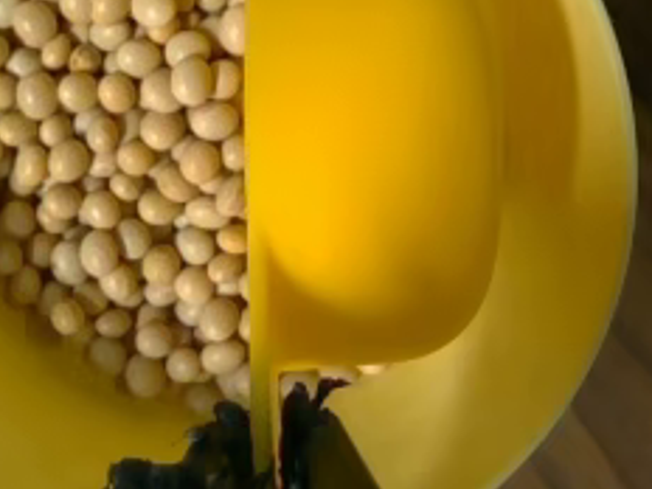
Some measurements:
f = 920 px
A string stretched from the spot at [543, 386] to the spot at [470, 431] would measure 0.015 m.
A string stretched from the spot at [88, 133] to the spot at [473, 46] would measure 0.075 m.
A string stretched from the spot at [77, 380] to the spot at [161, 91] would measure 0.054 m.
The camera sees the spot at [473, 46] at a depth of 0.105 m.
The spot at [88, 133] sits 0.152 m from the camera.
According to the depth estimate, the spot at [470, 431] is 0.145 m from the camera.
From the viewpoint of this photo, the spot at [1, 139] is 0.152 m away.
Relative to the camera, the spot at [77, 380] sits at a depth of 0.163 m.
